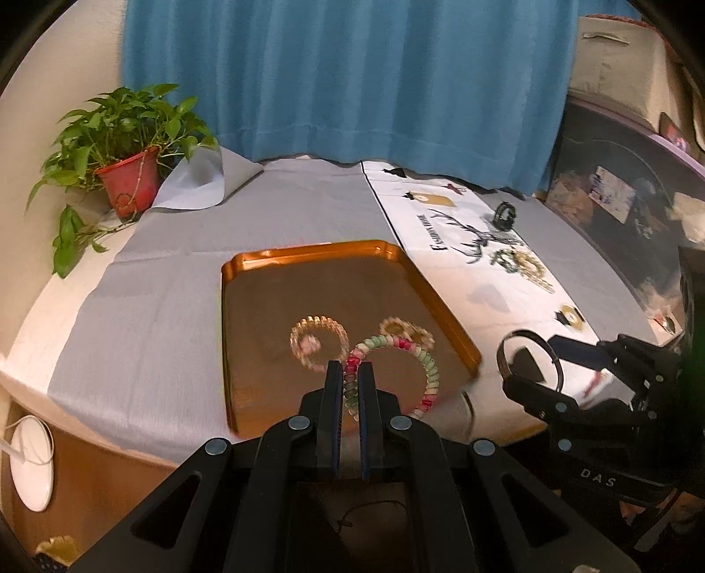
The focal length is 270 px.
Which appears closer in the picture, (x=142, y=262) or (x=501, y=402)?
(x=501, y=402)

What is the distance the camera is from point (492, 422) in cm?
22.8

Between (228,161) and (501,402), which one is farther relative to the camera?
(228,161)

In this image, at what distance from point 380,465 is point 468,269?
0.393 m

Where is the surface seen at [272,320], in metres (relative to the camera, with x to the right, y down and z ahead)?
(-0.086, 0.023, 0.291)

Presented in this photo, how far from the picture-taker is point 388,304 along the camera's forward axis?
0.326 meters

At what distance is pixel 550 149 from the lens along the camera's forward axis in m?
0.572

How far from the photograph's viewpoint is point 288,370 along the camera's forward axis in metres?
0.250

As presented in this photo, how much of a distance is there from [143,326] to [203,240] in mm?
184

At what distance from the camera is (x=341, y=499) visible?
0.174 m

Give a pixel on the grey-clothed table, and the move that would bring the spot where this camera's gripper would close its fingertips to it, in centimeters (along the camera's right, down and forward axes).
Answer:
[273,206], offset (-14.6, -21.1, 35.3)

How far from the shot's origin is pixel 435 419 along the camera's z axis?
224 millimetres

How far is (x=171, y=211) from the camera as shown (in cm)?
45.6

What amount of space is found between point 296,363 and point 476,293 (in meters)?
0.264

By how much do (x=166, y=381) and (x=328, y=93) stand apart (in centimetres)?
68.6

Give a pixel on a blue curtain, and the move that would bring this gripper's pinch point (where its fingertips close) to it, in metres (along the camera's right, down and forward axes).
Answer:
(344,79), offset (-0.015, -0.561, 0.363)

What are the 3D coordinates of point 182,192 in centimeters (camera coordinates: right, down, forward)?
(-36.7, -23.2, 47.7)

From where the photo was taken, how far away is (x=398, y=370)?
26.1cm

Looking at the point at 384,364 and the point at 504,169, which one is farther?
the point at 504,169
